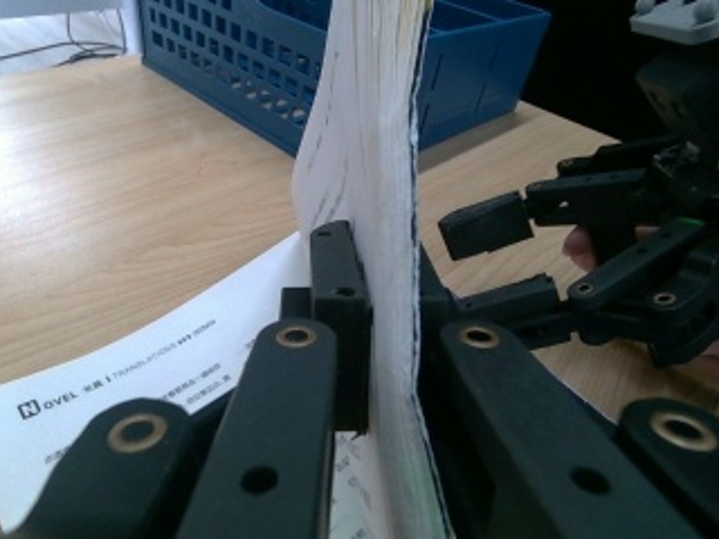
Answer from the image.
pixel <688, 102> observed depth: 15.2cm
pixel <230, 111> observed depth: 37.6cm
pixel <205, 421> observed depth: 6.8cm
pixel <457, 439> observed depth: 7.5cm
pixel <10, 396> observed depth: 17.2cm
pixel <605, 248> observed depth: 22.0cm
